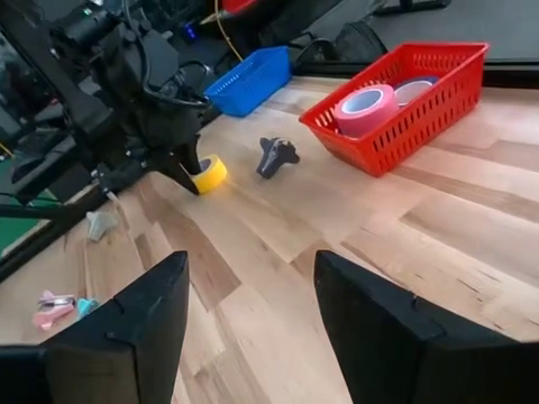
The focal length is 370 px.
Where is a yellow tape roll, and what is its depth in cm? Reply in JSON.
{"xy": [207, 181], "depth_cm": 51.8}
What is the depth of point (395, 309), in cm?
6.9
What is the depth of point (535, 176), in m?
0.27
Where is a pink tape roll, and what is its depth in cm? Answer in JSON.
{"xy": [366, 108], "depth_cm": 38.4}
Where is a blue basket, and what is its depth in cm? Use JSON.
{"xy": [258, 76], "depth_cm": 65.6}
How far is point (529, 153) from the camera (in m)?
0.28
